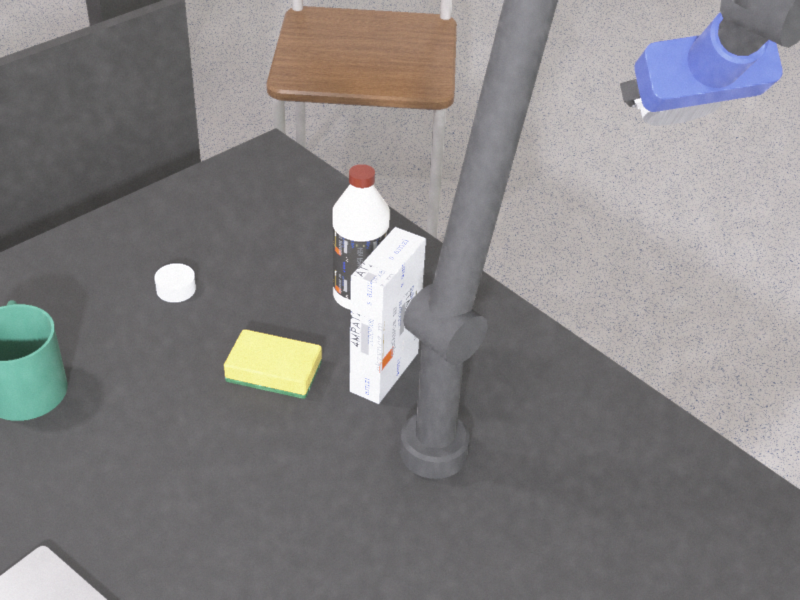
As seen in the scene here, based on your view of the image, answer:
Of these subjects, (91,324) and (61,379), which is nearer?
(61,379)

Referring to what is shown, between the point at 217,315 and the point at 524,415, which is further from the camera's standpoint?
the point at 217,315

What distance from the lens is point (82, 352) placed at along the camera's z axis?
1.318m

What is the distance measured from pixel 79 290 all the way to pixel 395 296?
0.441 meters

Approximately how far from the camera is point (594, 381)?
1.314 meters

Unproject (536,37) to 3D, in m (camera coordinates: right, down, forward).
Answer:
(0.110, -0.212, 0.910)

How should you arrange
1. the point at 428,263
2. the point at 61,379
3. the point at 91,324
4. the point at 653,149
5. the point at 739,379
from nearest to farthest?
the point at 61,379, the point at 91,324, the point at 428,263, the point at 739,379, the point at 653,149

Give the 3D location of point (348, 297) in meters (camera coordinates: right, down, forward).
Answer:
(-0.063, -0.003, 1.379)

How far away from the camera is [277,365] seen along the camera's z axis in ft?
4.185

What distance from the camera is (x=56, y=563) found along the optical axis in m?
1.089

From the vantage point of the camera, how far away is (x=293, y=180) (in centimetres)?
158.5

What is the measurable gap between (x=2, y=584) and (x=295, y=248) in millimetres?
580

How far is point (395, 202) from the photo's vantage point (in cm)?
305.2

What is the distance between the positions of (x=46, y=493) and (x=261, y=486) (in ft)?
0.726

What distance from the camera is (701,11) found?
3.934m

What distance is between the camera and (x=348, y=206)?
4.272ft

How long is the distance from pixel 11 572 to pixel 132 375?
0.933ft
